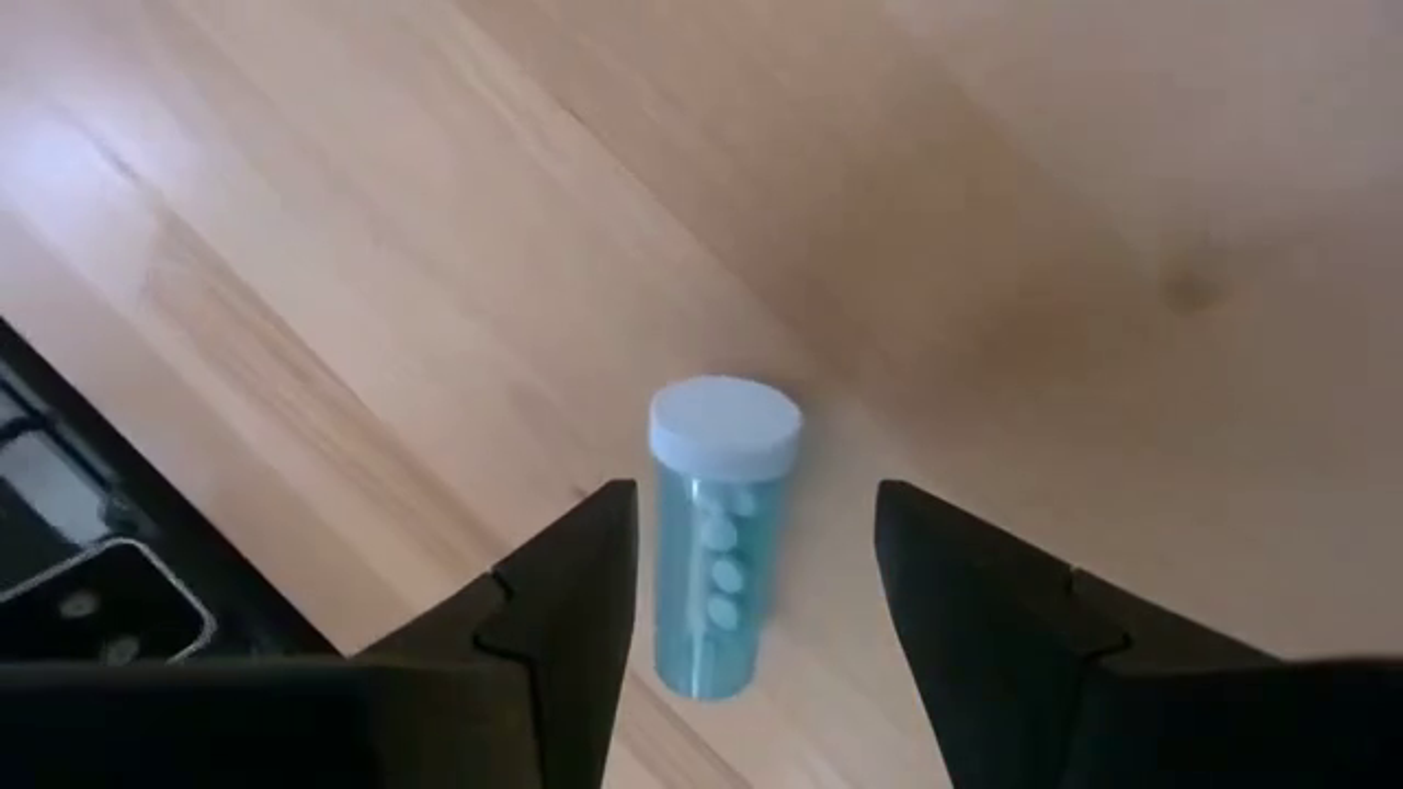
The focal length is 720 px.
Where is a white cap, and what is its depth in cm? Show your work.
Pixel: (724, 419)
Edge pixels: (652, 420), (797, 438)
Size in pixels = sqrt((797 - 652)^2 + (438 - 420)^2) = 146 px
Real size: about 2.5 cm
Distance from the camera = focal length * real size / size in pixels = 720 * 2.5 / 146 = 12.3 cm
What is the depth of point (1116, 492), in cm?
11.8
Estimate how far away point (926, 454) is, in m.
0.128
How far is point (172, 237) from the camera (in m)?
0.184
